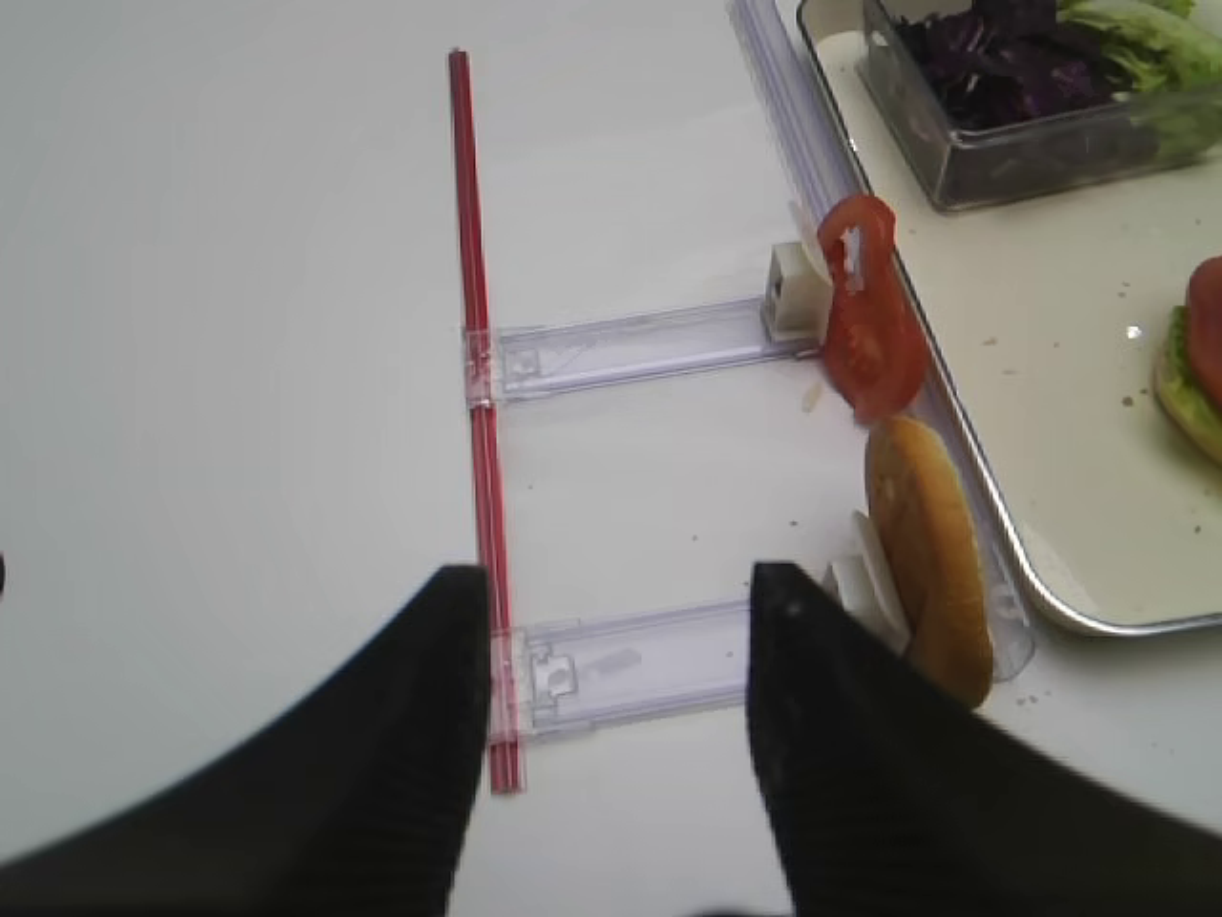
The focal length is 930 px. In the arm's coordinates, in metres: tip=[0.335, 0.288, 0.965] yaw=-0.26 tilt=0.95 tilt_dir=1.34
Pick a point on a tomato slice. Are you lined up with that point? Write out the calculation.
Tomato slice: pixel (863, 325)
Going straight down, the gripper lands at: (639, 867)
Offset right in the image ≈ 0.096 m
Offset up in the image ≈ 0.192 m
Image right, in the arm's axes = (cos(yaw), sin(yaw)) = (cos(-0.26), sin(-0.26)) = (0.966, -0.257)
Image up, in the arm's axes = (-sin(yaw), cos(yaw)) = (0.257, 0.966)
Move = offset right × image right + offset up × image up = 0.096 × (0.966, -0.257) + 0.192 × (0.257, 0.966) = (0.142, 0.161) m
New position = tip + move = (0.335, 0.288) + (0.142, 0.161) = (0.477, 0.449) m
Distance to move = √(0.142² + 0.161²) = 0.215 m
Lined up (within 0.02 m)? 0.215 ≥ 0.02, so no
